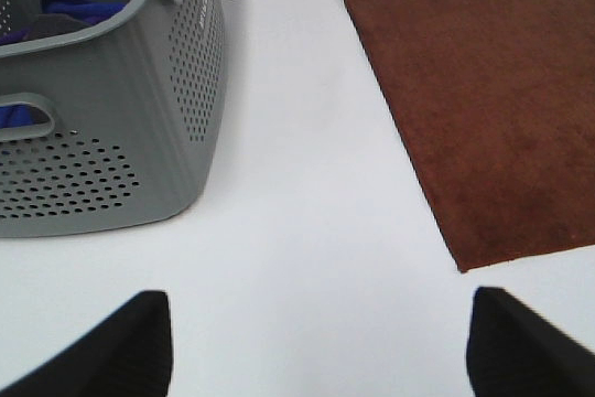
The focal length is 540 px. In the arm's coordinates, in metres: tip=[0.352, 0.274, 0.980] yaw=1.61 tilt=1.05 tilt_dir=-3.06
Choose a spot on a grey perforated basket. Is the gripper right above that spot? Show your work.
Grey perforated basket: pixel (100, 163)
Spot straight below the gripper: below the image
Error right in the image ≈ -0.162 m
Error up in the image ≈ 0.206 m
Image right, in the arm's axes = (cos(yaw), sin(yaw)) = (cos(1.61), sin(1.61)) = (-0.039, 0.999)
Image up, in the arm's axes = (-sin(yaw), cos(yaw)) = (-0.999, -0.039)
Move = error right × image right + error up × image up = -0.162 × (-0.039, 0.999) + 0.206 × (-0.999, -0.039) = (-0.199, -0.170) m
New position = tip + move = (0.352, 0.274) + (-0.199, -0.170) = (0.153, 0.104) m
Distance to move = √((-0.199)² + (-0.170)²) = 0.262 m
Lined up (within 0.02 m)? 0.262 ≥ 0.02, so no
